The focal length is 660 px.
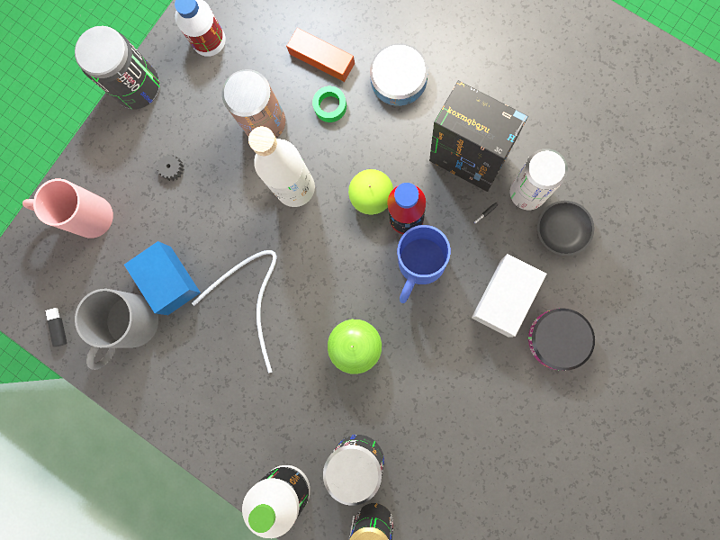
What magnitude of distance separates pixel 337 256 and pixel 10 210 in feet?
3.679

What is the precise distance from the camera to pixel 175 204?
100.2cm

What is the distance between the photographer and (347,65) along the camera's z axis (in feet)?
3.212

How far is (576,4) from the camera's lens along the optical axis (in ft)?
3.262

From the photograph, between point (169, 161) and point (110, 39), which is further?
point (169, 161)

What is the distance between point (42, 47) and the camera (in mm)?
1733

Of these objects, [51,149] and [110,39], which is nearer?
[110,39]

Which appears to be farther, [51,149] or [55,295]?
[51,149]

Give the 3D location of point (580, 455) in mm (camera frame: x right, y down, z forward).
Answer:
(306, 257, 919)

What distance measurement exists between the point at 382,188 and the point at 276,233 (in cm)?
17.6

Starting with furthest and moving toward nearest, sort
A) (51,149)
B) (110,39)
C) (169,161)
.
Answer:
(51,149) → (169,161) → (110,39)

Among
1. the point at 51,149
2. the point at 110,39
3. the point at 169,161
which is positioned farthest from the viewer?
the point at 51,149

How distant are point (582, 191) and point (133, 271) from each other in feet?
2.146

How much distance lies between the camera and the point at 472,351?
3.103ft

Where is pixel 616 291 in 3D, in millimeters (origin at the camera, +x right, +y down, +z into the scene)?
(364, 30, 941)

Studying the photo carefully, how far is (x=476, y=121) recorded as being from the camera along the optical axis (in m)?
0.808

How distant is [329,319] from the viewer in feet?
3.167

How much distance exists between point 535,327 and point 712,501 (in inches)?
13.15

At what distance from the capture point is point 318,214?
98.5 centimetres

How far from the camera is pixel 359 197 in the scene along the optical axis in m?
0.928

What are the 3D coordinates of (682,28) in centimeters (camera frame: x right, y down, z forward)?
(78.7, -59.0, 161.9)

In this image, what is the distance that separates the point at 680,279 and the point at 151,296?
747 millimetres

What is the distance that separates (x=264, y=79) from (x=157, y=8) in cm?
101.8
